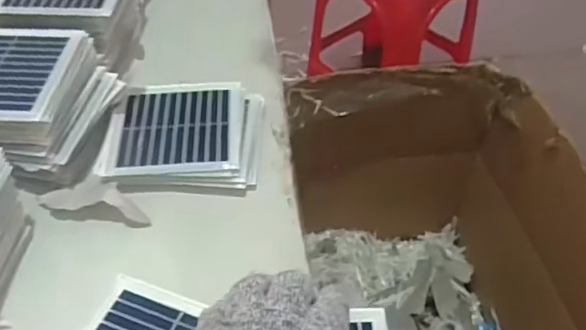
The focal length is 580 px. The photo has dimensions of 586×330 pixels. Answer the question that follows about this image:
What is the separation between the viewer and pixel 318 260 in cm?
109.7

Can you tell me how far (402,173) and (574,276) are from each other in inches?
15.42

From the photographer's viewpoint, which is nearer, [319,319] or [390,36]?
[319,319]

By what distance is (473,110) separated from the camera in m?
0.979

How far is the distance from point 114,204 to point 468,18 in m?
1.440

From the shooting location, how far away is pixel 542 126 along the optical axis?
83.7cm

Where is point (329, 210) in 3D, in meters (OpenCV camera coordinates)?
(0.072, 0.089, 1.132)

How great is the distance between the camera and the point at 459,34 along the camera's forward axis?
166.1cm

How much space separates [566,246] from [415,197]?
37.8 cm

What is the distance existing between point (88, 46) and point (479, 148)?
2.551ft

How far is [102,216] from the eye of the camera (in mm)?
385

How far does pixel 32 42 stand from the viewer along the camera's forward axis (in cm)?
42.7

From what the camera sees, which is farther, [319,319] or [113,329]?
[113,329]

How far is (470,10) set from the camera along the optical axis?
158.4 cm

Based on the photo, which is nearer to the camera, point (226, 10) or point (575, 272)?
point (226, 10)

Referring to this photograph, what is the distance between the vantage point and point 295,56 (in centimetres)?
192.2

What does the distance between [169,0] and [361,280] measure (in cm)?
66.7

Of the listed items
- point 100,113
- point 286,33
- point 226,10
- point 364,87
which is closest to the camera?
point 100,113

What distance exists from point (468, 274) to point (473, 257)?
40mm

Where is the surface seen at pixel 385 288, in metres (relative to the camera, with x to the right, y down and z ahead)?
(0.172, 0.230, 1.068)

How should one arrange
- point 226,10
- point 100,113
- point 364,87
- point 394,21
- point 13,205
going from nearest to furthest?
point 13,205, point 100,113, point 226,10, point 364,87, point 394,21

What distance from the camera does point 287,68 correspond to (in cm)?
191.6

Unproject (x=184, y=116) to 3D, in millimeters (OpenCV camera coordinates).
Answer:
(-82, -36, 439)
